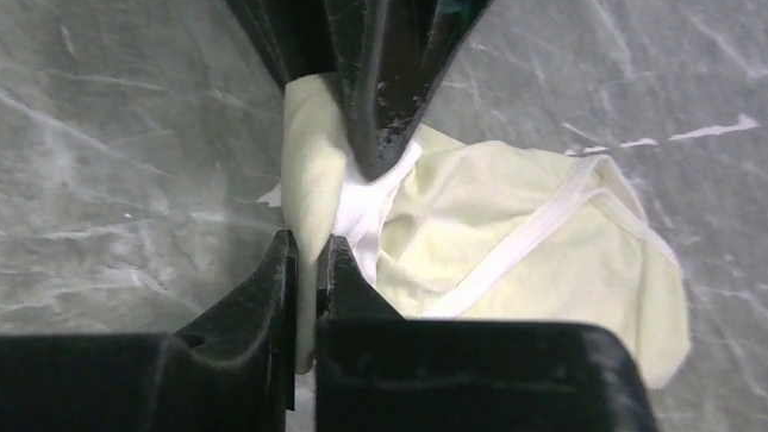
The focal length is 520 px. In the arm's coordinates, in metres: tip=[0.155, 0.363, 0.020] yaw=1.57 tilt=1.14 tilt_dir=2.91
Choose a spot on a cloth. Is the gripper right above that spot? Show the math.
Cloth: pixel (494, 232)
Where the gripper would land: (300, 251)
Gap right in the picture ≈ 0.080 m
Gap up in the picture ≈ 0.010 m
Picture right, in the arm's axes = (cos(yaw), sin(yaw)) = (cos(1.57), sin(1.57)) = (0.001, 1.000)
Picture up, in the arm's axes = (-sin(yaw), cos(yaw)) = (-1.000, 0.001)
Move = gap right × picture right + gap up × picture up = 0.080 × (0.001, 1.000) + 0.010 × (-1.000, 0.001) = (-0.010, 0.080) m
New position = tip + move = (0.155, 0.363) + (-0.010, 0.080) = (0.145, 0.443) m
Length of the move = √((-0.010)² + 0.080²) = 0.081 m
Lined up (within 0.02 m)? 0.081 ≥ 0.02, so no
